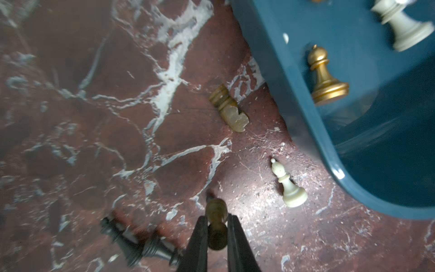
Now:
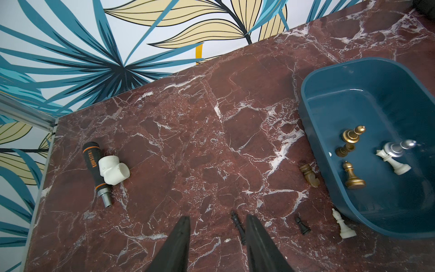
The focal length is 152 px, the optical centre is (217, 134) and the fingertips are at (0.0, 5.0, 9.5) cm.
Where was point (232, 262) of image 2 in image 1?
out of view
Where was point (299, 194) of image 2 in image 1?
[216, 149]
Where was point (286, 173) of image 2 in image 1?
[188, 116]
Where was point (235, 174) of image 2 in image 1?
[90, 147]
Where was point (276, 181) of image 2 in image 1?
[173, 137]
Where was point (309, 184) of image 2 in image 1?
[231, 127]
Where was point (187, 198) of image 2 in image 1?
[16, 218]
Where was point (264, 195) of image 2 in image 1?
[154, 169]
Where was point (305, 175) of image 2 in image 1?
[221, 111]
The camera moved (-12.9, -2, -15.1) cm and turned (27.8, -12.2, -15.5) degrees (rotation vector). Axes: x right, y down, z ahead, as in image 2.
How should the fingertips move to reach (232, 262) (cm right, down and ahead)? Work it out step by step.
Same point in image 1: out of view, so can't triangulate
Estimated depth ≈ 24.6 cm
Right of the camera ≈ 2.5 cm
Down from the camera ≈ 19.3 cm
From the fingertips = (right, down, depth) - fingertips = (2.5, 19.3, 24.6) - (0.0, 5.0, 9.5) = (2.5, 14.3, 15.1) cm
Would closing now pinch that exact spot? no
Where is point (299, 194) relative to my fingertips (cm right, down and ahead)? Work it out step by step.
Same point in image 1: (216, 149)
Lens distortion: small
Without the rotation = (216, 149) rotated by (-27.8, 12.2, 15.5) degrees = (236, 239)
Parallax in x = 236 - 299 = -63 px
Pixels from centre = 236 - 217 = 19 px
Depth = (focal length * move right - pixels from centre * move ahead) / parallax = (152 * (-12.9) - 19 * (-15.1)) / (-63) = (-1960.8 - (-286.9)) / (-63) = -1673.9 / (-63) = 26.6 cm
Right of the camera ≈ 14.5 cm
Down from the camera ≈ 9.7 cm
From the fingertips = (right, down, depth) - fingertips = (14.5, 9.7, 26.6) - (0.0, 5.0, 9.5) = (14.5, 4.7, 17.1) cm
Would closing now pinch that exact spot? no
